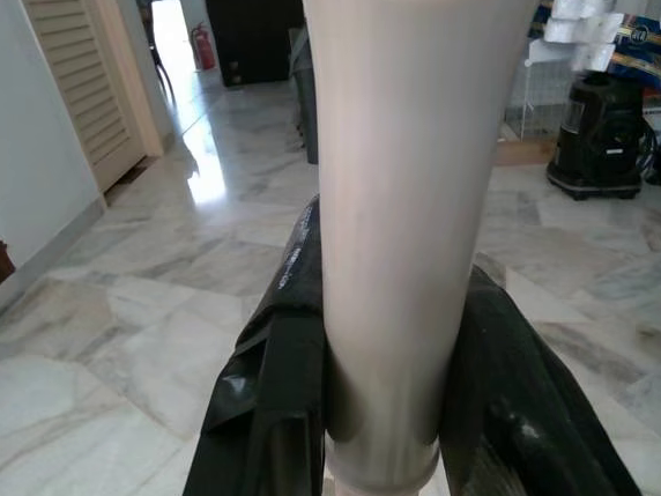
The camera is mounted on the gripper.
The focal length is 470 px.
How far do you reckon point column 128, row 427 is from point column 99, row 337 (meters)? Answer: 0.366 m
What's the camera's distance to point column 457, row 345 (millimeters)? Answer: 69 mm
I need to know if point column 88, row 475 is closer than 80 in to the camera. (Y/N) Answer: Y
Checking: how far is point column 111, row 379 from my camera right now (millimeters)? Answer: 1168 mm
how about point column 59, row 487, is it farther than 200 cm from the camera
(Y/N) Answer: N
